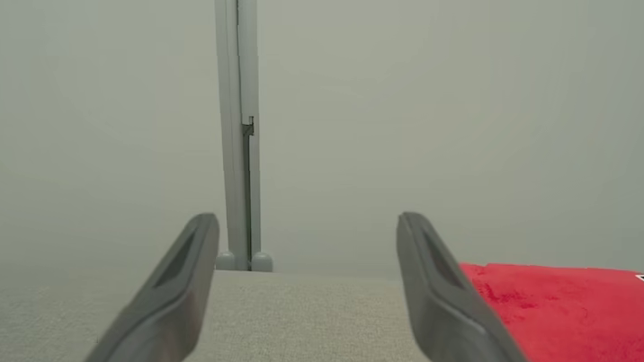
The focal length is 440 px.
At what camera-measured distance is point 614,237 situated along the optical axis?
78.0 centimetres

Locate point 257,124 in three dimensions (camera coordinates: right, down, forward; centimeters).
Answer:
(-11.8, -10.0, 78.7)

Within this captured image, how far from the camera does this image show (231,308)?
41.6cm

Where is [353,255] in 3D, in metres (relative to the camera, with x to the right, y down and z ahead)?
(0.054, 0.139, 0.833)

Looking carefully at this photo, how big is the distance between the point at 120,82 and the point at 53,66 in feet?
0.413

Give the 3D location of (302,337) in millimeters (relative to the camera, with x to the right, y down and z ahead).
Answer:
(-18, 132, 373)

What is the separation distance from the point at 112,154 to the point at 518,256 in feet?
2.474

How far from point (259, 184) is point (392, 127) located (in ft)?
0.850

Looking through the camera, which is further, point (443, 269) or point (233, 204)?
point (233, 204)

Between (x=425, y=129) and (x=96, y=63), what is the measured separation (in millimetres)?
585

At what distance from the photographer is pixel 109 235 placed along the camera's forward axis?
84.6 cm

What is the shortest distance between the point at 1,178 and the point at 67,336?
639mm

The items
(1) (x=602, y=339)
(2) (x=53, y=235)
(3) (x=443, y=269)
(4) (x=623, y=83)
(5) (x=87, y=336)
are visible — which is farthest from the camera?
(2) (x=53, y=235)

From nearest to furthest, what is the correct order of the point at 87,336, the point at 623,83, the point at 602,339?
1. the point at 602,339
2. the point at 87,336
3. the point at 623,83

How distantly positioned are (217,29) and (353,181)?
13.73 inches

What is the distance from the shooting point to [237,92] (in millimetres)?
776

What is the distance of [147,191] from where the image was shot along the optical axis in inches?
32.31

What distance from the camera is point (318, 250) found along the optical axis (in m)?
0.838

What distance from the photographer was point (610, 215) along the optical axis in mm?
772

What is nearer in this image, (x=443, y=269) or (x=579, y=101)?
(x=443, y=269)

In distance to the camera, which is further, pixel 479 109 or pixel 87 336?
pixel 479 109

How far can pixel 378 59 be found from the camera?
2.439 feet

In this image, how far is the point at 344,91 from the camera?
0.760 metres
